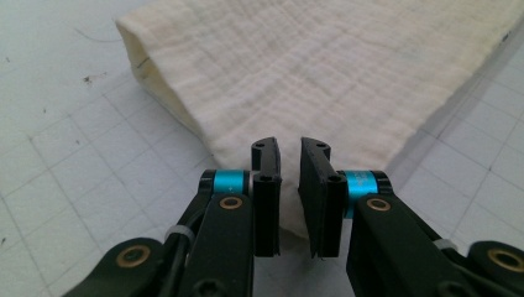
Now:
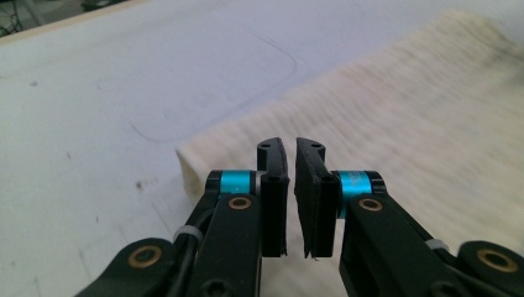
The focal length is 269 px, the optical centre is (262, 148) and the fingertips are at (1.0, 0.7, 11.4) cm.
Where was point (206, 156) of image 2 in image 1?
[146, 24]
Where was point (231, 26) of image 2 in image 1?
out of view
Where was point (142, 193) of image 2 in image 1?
[91, 86]
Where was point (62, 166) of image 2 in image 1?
[3, 68]
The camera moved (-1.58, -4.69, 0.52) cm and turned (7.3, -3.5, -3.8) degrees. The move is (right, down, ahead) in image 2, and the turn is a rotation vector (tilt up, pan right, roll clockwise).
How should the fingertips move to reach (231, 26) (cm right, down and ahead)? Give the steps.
In image 1: out of view, so can't triangulate
Depth ≈ 28.0 cm
Right of the camera = (x - centre x) * depth / focal length = (231 - 262) * 28.0 / 269 = -3.2 cm
Down from the camera = (y - centre y) * depth / focal length = (26 - 148) * 28.0 / 269 = -12.7 cm
Offset = (right, down, depth) - fingertips = (-3.2, -12.7, 28.0) - (1.0, 0.7, 11.4) = (-4.2, -13.4, 16.6) cm
Is that point where the fingertips would close? no
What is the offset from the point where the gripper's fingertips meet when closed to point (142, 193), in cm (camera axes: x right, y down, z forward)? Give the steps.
In image 1: (91, 86)
Lens distortion: small
Corrected for the turn = (91, 86) rotated by (-7.3, 3.5, 3.8) degrees = (120, 113)
Shift in y = 113 - 193 = -80 px
Pixels from centre = 113 - 148 = -35 px
Depth = (focal length * move down - pixels from centre * move ahead) / shift = (269 * (-4.69) - (-35) * 0.52) / (-80) = (-1261.61 - (-18.2)) / (-80) = -1243.41 / (-80) = 15.5 cm
Right of the camera = (x - centre x) * depth / focal length = (142 - 262) * 15.5 / 269 = -6.9 cm
Down from the camera = (y - centre y) * depth / focal length = (193 - 148) * 15.5 / 269 = 2.6 cm
Offset = (right, down, depth) - fingertips = (-6.9, 2.6, 15.5) - (1.0, 0.7, 11.4) = (-7.9, 1.9, 4.1) cm
Is that point where the fingertips would close? no
